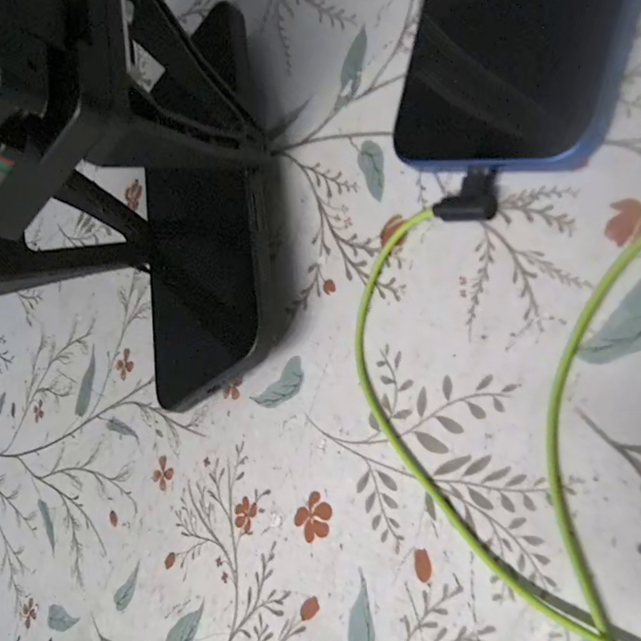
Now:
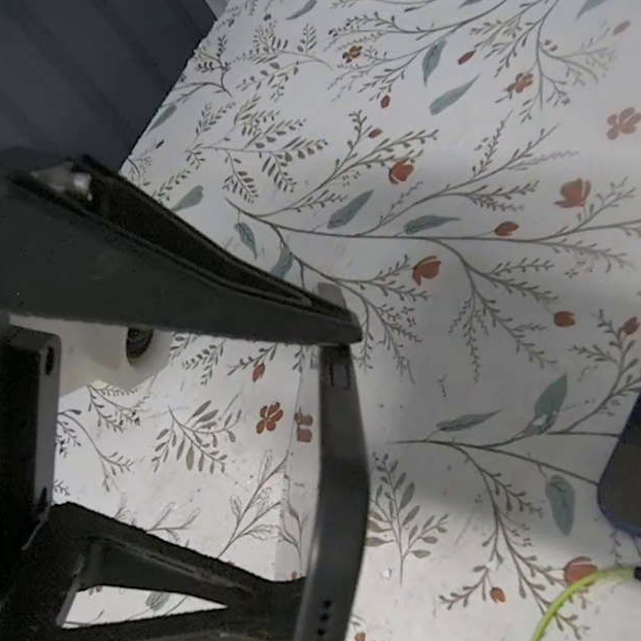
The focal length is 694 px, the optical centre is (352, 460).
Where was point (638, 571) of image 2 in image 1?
[438, 208]
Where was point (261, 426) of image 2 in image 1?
hidden
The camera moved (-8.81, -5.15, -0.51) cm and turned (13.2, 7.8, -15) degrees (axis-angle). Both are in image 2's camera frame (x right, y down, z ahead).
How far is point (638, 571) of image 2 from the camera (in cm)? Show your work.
Same point in image 1: (438, 208)
Lens distortion: small, but non-square pixels can throw off triangulation
Depth ~ 23.2 cm
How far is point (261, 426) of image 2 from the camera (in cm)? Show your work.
Same point in image 1: hidden, so can't triangulate
Depth ~ 35.4 cm
